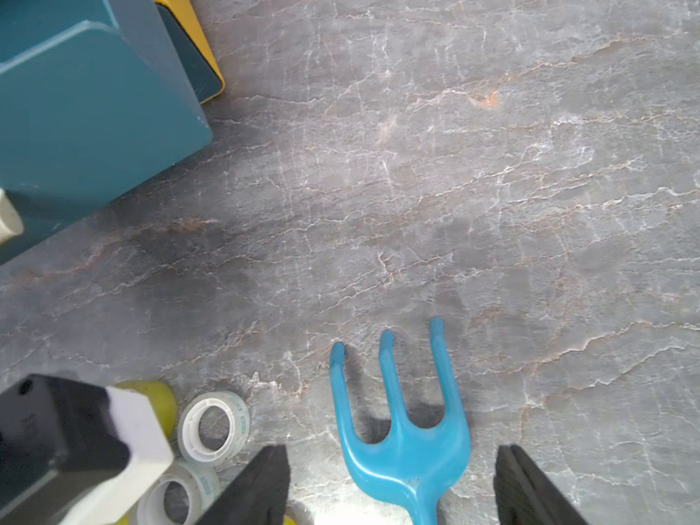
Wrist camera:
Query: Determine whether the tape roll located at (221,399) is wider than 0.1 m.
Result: nope
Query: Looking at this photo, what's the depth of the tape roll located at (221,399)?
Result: 0.217 m
